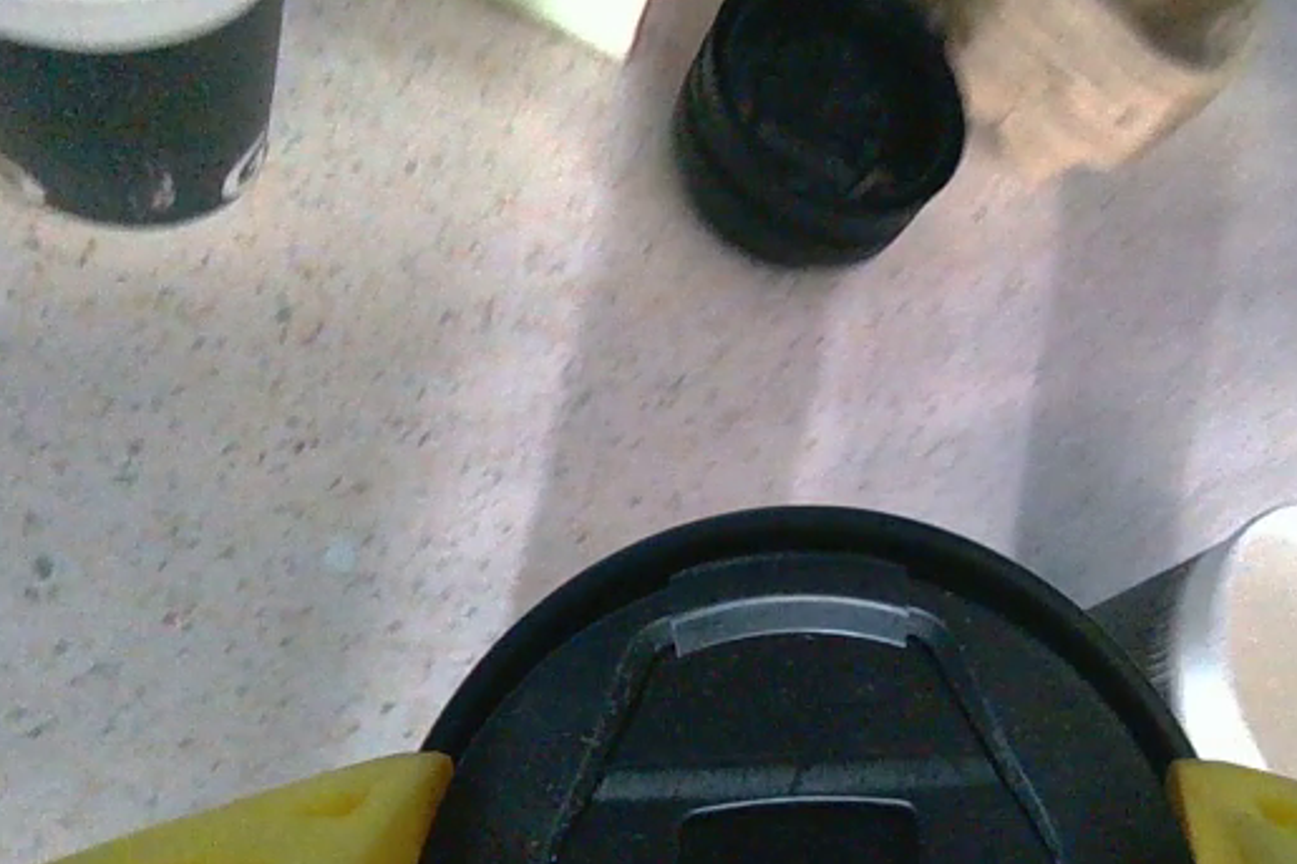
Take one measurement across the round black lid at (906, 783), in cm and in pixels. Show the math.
True size ≈ 6.6 cm
Edge pixels: (454, 783), (1162, 783)
Size in the image = 1162 - 454 = 708 px
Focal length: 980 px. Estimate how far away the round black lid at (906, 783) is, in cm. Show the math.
Depth = focal length * true size / size in the image = 980 * 6.6 / 708 = 9.1 cm
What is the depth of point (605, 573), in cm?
10.2
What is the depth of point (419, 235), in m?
0.294
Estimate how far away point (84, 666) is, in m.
0.225
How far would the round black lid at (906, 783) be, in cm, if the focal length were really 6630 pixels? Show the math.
Depth = focal length * true size / size in the image = 6630 * 6.6 / 708 = 61.8 cm
